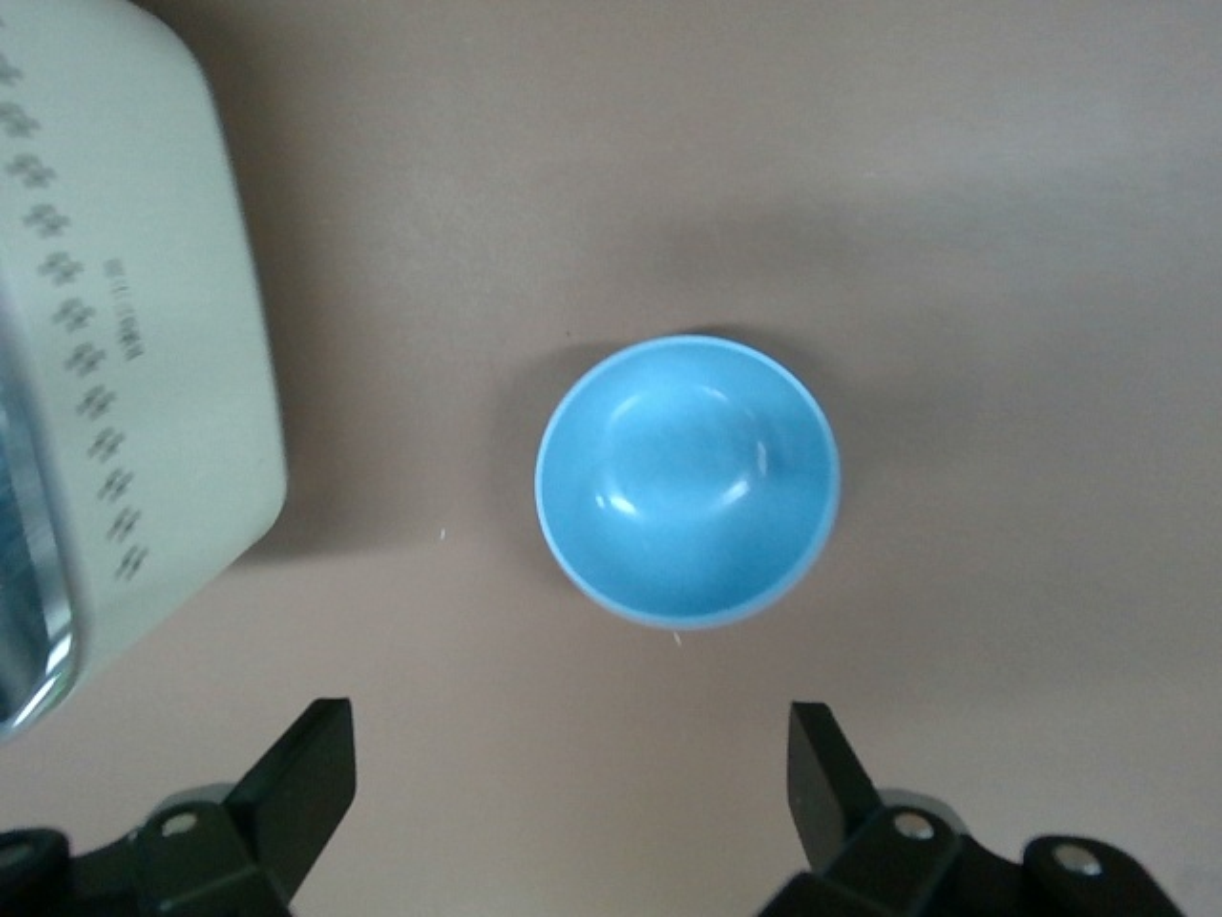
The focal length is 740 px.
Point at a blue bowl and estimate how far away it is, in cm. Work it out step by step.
Position in the image: (690, 467)
Edge pixels: (535, 482), (839, 482)
Apparent span = 839 - 535 = 304 px
Real span ~ 13.7 cm
Distance = focal length * real span / apparent span = 740 * 13.7 / 304 = 33.3 cm
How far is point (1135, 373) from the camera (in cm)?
37.3
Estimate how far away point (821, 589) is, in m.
0.404
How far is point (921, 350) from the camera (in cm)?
36.8
